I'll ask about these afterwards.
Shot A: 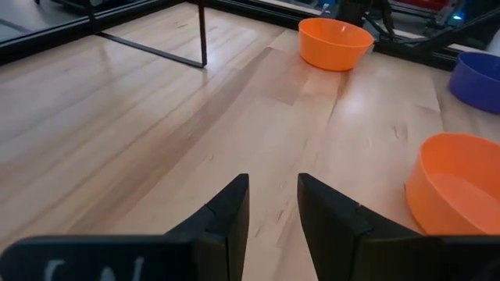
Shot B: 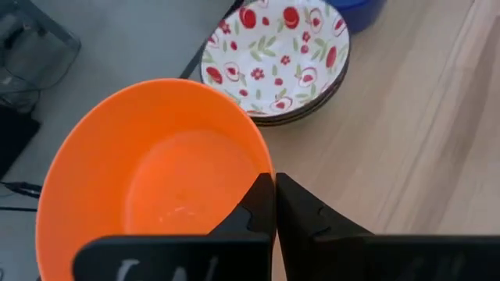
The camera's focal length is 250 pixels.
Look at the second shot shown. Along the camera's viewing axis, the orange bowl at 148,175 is 6.1 in out.
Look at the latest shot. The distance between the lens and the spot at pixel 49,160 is 67.2 in.
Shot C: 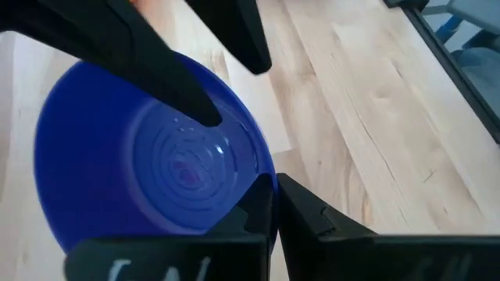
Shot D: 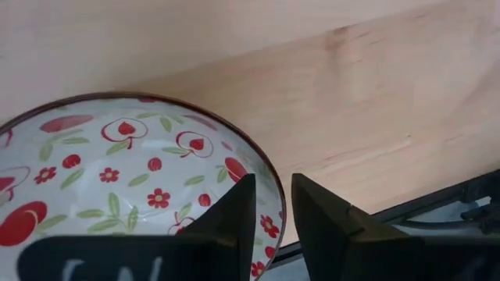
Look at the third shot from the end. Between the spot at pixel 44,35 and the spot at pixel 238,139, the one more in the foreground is the spot at pixel 238,139.
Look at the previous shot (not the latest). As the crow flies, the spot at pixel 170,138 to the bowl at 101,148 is 1.4 in.
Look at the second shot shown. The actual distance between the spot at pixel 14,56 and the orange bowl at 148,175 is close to 96.7 in.
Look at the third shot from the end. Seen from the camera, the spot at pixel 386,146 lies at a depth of 8.4 in.
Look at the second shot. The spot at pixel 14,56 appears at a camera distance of 72.1 in.
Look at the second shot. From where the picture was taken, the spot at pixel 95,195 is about 5.6 in away.
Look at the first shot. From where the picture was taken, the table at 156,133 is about 10.0 in away.
